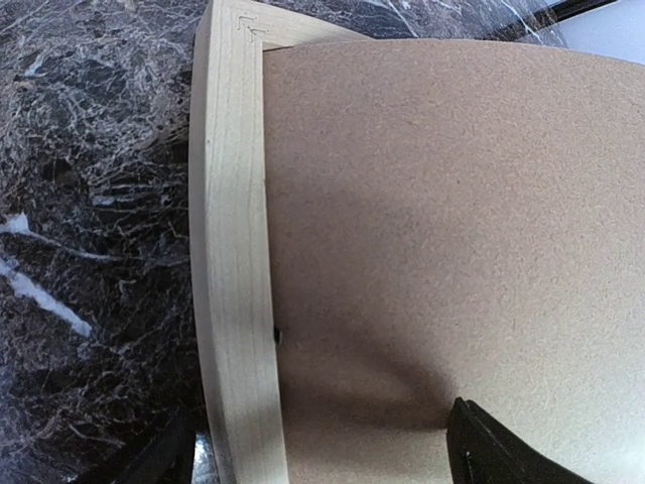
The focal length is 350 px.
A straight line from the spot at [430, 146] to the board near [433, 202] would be seventeen millimetres long.
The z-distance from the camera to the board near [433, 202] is ninety-eight millimetres.
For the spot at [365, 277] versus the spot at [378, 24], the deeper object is the spot at [378, 24].
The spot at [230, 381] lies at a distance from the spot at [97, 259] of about fifty-six millimetres.
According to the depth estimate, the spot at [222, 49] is ninety-three millimetres from the camera.
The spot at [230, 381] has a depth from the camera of eighty-seven millimetres.
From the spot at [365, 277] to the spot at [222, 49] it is eighty-two millimetres.
